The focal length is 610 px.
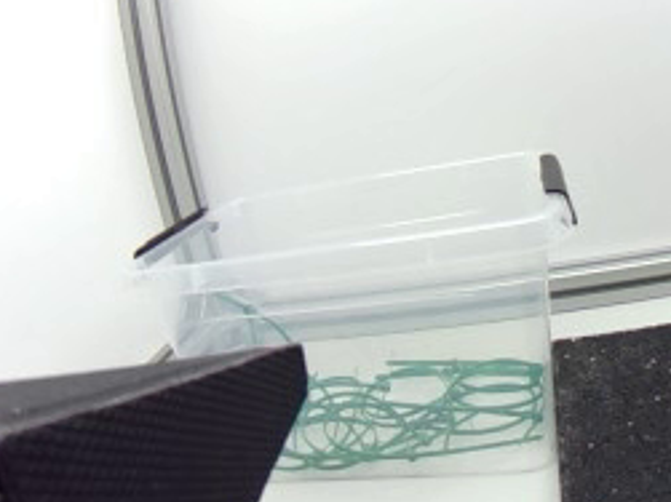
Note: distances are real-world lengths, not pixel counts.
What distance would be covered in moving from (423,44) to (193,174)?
0.29 m

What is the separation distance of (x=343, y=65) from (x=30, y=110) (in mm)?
312

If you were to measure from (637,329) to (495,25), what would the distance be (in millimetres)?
315

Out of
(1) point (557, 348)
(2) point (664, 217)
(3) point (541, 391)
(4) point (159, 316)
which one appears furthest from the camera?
(4) point (159, 316)

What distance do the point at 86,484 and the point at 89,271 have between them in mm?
520

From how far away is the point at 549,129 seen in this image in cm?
55.5

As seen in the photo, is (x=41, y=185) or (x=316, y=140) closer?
(x=41, y=185)

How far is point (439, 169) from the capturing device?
468 mm

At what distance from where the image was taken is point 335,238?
0.51 metres

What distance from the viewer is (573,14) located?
51.2cm

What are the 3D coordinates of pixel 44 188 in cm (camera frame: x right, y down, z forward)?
(-26.0, -4.8, 49.0)

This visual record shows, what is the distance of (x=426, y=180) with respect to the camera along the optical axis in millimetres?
473

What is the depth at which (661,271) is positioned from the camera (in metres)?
0.52

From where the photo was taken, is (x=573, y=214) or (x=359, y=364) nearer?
(x=573, y=214)

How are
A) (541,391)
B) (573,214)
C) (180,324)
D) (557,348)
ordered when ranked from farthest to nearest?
(557,348) > (180,324) > (541,391) > (573,214)

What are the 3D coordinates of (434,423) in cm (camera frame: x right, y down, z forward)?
(5.8, 10.9, 36.8)

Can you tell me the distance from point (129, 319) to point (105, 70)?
0.25 metres

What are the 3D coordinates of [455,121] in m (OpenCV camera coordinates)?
(0.117, -0.128, 0.581)

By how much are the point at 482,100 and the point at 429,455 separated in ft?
1.14

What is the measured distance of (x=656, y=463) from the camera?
1.017 ft

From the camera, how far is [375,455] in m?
0.40

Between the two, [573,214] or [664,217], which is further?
[664,217]

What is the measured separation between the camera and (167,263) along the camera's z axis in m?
0.44
